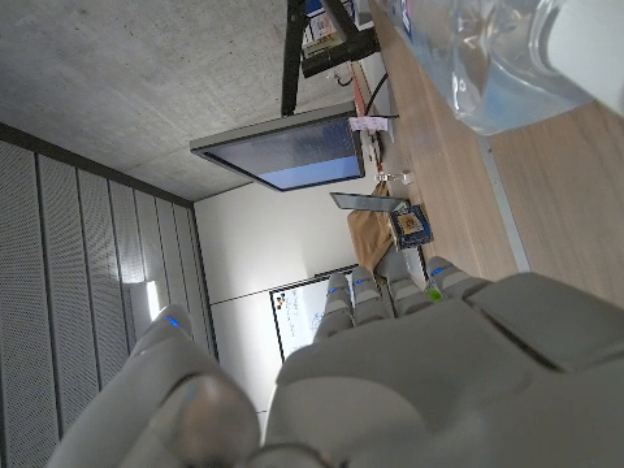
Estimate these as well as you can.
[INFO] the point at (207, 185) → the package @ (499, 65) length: 2.5 m
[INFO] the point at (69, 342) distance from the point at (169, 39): 1.3 m
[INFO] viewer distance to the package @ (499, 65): 0.1 m
